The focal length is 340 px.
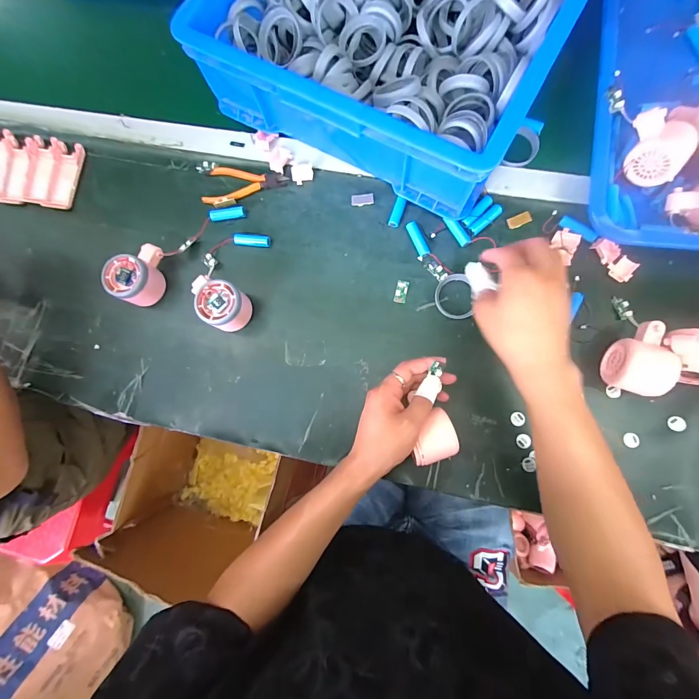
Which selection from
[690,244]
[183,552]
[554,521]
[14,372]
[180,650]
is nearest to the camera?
[180,650]

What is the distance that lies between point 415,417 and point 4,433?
1.626ft

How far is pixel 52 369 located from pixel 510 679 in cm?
62.7

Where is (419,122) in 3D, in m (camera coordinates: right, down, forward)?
(0.074, -0.240, 0.360)

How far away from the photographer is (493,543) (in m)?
0.491

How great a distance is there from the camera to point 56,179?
0.502 metres

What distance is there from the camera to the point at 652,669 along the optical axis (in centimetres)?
24.1

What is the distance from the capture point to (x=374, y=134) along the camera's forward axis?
0.375m

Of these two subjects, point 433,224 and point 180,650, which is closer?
point 180,650

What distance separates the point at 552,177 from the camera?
466 millimetres

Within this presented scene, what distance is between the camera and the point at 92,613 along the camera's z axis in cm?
100.6

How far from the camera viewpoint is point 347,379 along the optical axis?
45.2 cm

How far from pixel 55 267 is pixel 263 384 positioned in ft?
1.146

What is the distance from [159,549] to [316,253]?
0.849 meters

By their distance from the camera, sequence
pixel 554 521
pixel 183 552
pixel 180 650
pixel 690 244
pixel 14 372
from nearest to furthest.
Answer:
pixel 180 650, pixel 554 521, pixel 690 244, pixel 14 372, pixel 183 552

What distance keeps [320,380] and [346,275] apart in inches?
5.88

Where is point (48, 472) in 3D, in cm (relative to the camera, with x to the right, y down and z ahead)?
(-50.7, 20.7, 57.5)

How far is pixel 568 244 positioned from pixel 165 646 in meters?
0.611

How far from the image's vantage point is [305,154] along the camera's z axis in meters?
0.486

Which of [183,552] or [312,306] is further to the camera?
[183,552]

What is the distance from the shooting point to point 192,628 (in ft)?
1.026

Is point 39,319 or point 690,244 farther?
point 39,319

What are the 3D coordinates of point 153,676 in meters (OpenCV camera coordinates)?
(-0.160, 0.267, 0.278)
